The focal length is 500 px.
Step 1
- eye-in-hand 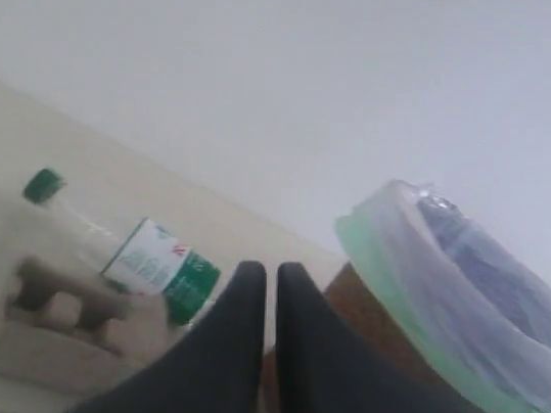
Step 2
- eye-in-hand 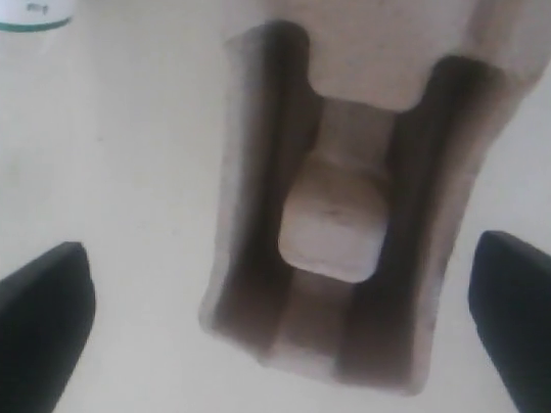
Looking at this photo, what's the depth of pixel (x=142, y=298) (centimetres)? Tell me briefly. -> The image puts pixel (x=142, y=298) at a depth of 21.9 centimeters.
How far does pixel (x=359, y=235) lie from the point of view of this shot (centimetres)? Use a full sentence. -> The estimated depth of pixel (x=359, y=235) from the camera is 12.1 centimeters.
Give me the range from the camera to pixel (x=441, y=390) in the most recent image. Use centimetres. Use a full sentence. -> Along the camera's viewing axis, pixel (x=441, y=390) in the most recent image is 19.8 centimeters out.
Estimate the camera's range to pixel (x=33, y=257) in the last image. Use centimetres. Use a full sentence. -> Along the camera's viewing axis, pixel (x=33, y=257) in the last image is 22.5 centimeters out.
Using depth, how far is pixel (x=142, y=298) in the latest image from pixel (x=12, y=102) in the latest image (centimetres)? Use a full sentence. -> The real-world distance between pixel (x=142, y=298) in the latest image and pixel (x=12, y=102) in the latest image is approximately 9.4 centimeters.
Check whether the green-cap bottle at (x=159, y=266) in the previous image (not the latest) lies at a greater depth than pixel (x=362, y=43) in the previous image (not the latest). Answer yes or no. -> no
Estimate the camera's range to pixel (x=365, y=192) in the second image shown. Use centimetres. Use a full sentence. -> Pixel (x=365, y=192) in the second image shown sits 12.6 centimeters from the camera.
